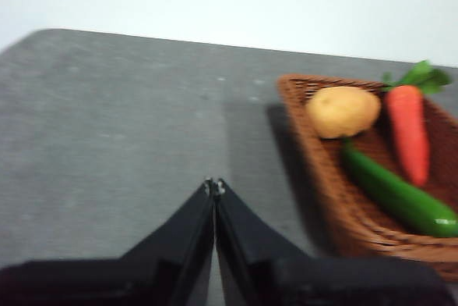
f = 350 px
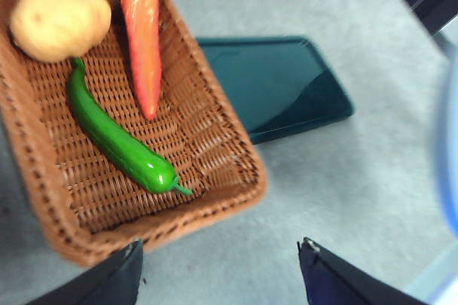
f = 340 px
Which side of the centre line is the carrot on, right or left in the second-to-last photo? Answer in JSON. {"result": "right"}
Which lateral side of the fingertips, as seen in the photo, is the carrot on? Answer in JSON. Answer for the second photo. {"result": "left"}
